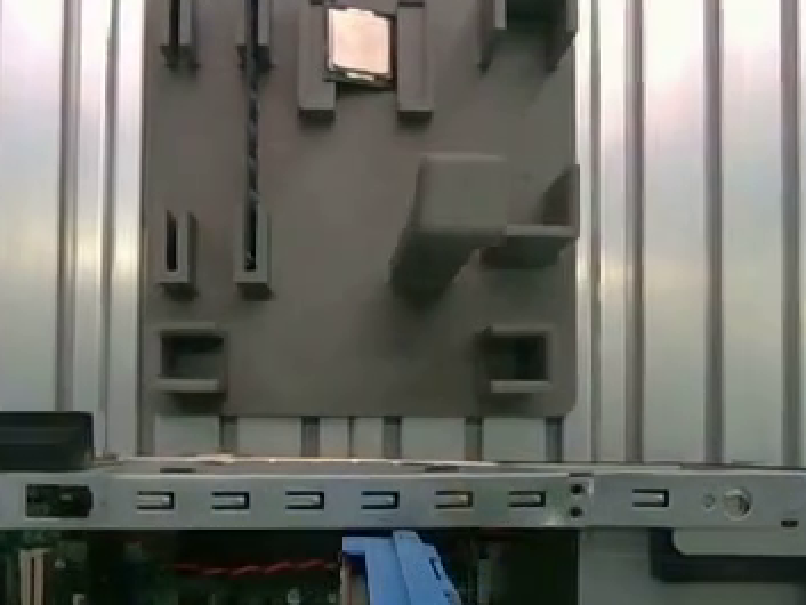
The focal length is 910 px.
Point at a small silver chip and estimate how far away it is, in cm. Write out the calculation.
Pixel: (357, 35)
Edge pixels: (359, 10), (359, 83)
Size in the image = 83 - 10 = 73 px
Real size ~ 3.5 cm
Depth = focal length * real size / size in the image = 910 * 3.5 / 73 = 43.6 cm
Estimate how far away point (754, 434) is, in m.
0.45
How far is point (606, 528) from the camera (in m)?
0.28
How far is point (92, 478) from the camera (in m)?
0.27
